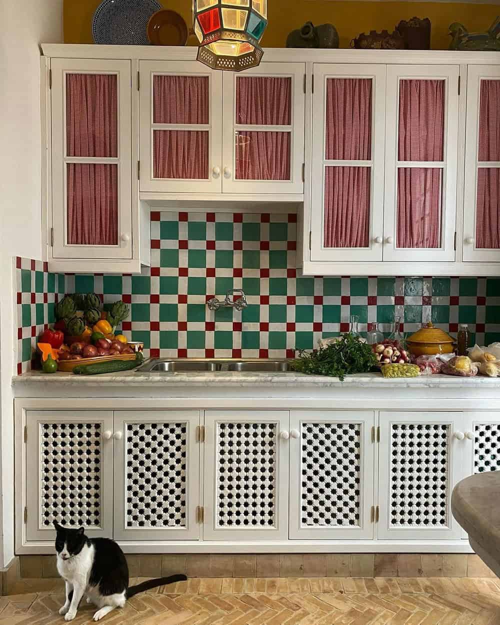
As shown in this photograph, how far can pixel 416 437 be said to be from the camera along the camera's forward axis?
2.45m

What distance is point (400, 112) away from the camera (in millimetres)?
2629

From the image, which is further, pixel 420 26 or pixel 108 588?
pixel 420 26

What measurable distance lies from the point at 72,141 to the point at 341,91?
4.57 feet

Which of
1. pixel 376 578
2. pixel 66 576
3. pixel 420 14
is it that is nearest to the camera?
pixel 66 576

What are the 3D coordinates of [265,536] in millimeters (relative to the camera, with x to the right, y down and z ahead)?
(73, 1066, 2438)

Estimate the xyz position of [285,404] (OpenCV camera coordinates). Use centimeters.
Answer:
(17, 43, 242)

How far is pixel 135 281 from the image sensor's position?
3.04 metres

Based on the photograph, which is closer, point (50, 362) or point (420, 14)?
point (50, 362)

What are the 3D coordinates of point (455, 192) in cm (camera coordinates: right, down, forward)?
(106, -62, 265)

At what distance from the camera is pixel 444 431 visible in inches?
96.6

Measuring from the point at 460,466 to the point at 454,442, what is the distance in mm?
116

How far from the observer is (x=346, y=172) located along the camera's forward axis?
2.64m

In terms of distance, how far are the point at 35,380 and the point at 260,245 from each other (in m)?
1.45

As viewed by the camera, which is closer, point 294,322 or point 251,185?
point 251,185

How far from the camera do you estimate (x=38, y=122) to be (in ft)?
8.41

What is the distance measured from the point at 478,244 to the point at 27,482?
2523 mm

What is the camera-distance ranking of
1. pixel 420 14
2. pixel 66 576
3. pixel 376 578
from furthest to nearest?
pixel 420 14 > pixel 376 578 > pixel 66 576

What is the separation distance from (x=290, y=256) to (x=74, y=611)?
206 centimetres

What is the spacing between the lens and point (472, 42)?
2688 millimetres

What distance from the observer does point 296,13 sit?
2.98 metres

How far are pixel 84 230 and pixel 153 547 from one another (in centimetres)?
159

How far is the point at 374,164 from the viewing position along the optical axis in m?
2.63
